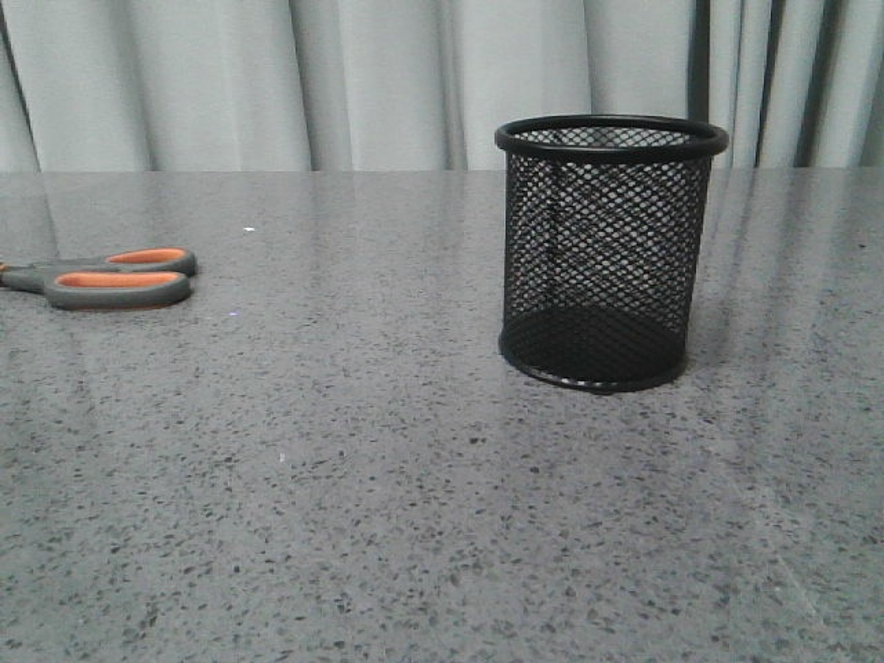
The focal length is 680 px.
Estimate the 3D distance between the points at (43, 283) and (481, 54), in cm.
44.1
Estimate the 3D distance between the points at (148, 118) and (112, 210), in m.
0.101
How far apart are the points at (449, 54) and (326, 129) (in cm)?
14.6
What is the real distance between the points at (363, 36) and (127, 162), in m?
0.264
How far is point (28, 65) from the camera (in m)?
0.632
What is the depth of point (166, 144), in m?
0.705
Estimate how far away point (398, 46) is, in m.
0.628
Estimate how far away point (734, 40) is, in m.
0.640
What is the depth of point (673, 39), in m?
0.654
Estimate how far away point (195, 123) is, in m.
0.693
